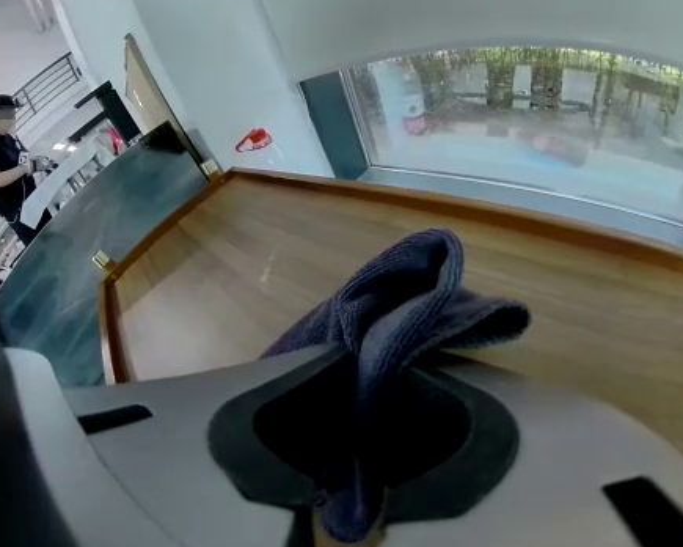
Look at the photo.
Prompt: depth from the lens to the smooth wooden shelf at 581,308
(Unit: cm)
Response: 10

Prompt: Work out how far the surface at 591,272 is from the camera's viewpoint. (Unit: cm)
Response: 10

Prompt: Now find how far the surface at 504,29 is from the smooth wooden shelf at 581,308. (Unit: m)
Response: 0.28

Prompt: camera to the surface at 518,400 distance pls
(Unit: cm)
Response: 6

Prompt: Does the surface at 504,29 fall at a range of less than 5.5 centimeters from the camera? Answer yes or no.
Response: no

